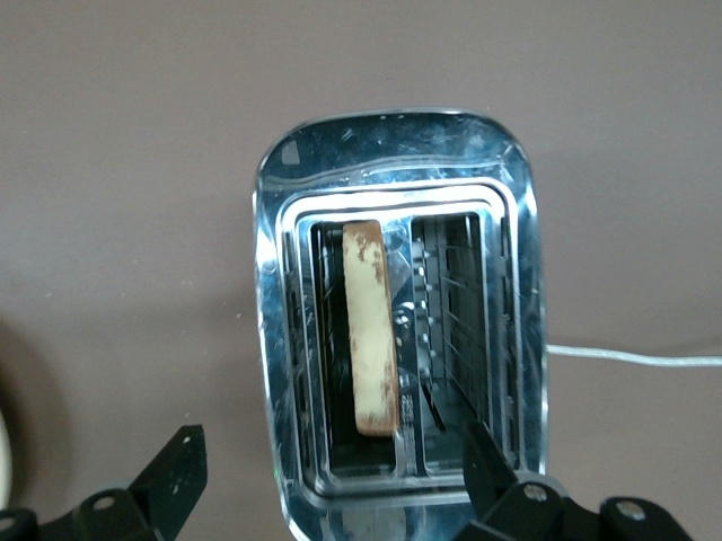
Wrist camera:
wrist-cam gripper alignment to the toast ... 1.5 cm right / 2.9 cm up
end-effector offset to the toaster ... 2.9 cm right / 11.6 cm up / 7.0 cm forward
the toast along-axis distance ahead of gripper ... 4.4 cm
